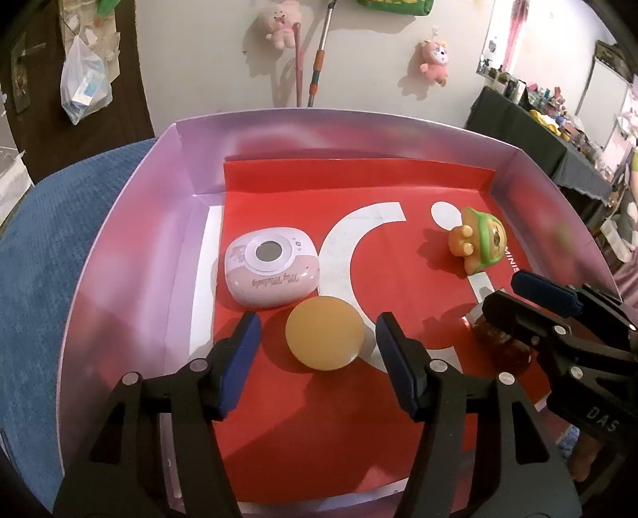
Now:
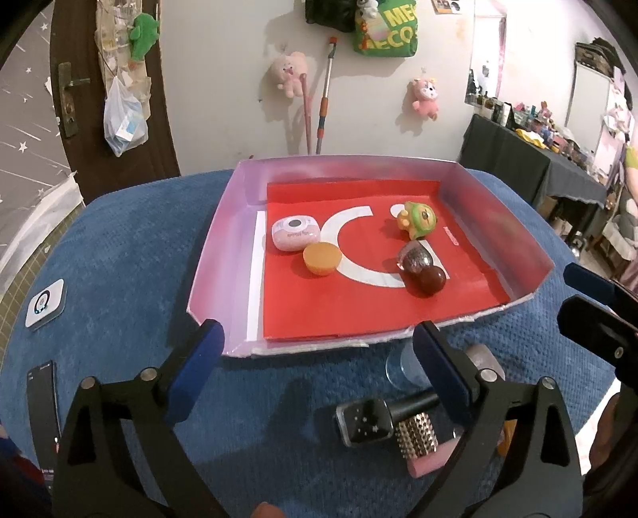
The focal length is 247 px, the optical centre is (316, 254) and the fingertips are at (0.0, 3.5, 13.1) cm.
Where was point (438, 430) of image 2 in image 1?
out of view
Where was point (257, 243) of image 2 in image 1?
[204, 274]
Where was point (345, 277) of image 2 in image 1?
[367, 367]
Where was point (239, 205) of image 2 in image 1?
[178, 193]
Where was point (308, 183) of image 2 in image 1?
[296, 159]
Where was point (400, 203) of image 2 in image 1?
[446, 201]
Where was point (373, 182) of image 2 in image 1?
[403, 163]
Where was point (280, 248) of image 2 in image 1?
[241, 301]
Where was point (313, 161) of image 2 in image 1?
[305, 119]
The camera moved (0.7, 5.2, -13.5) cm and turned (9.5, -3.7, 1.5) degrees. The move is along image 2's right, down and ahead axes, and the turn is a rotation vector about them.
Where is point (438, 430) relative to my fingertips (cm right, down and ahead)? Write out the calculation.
Match in image 1: out of view, so can't triangulate
Depth ≈ 12.9 cm
Right of the camera ≈ 9.0 cm
Down from the camera ≈ 12.9 cm
Offset = (right, down, depth) - fingertips = (9.0, 12.9, 12.9) - (0.0, 3.5, 13.1) = (9.0, 9.4, -0.2) cm
Between the fingers? no
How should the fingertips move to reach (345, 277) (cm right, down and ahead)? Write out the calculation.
Match in image 1: (367, 367)
Lens distortion: small
With the camera's turn undone = (367, 367) rotated by (-9.5, 3.7, -1.5) degrees = (394, 422)
Parallax in y = 422 - 277 = 145 px
Pixels from centre = 422 - 254 = 168 px
Depth = (focal length × move down - pixels from centre × move ahead) / parallax = (247 × 5.2 - 168 × (-13.5)) / 145 = (1284.4 - (-2268)) / 145 = 3552.4 / 145 = 24.5 cm
Right of the camera = (x - centre x) × depth / focal length = (345 - 316) × 24.5 / 247 = 2.9 cm
Down from the camera = (y - centre y) × depth / focal length = (277 - 254) × 24.5 / 247 = 2.3 cm
Offset = (right, down, depth) - fingertips = (2.9, 2.3, 24.5) - (0.0, 3.5, 13.1) = (2.9, -1.2, 11.4) cm
Between the fingers? no
